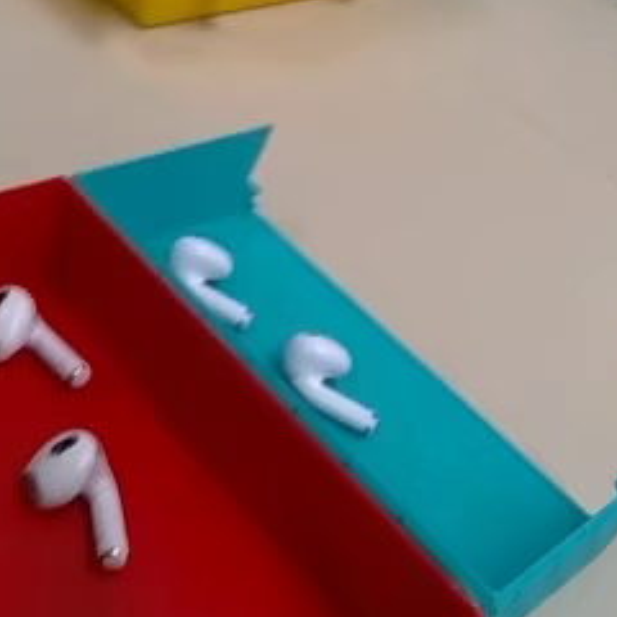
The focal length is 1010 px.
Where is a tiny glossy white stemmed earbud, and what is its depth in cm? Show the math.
Position in the image: (68, 466)
Edges: (50, 439), (115, 570)
Size in pixels = sqrt((115 - 50)^2 + (570 - 439)^2) = 146 px
Physical size: about 3.4 cm
Depth = focal length * physical size / size in pixels = 1010 * 3.4 / 146 = 23.5 cm
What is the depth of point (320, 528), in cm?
23.0
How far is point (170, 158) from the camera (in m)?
0.299
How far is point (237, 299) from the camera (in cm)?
30.5
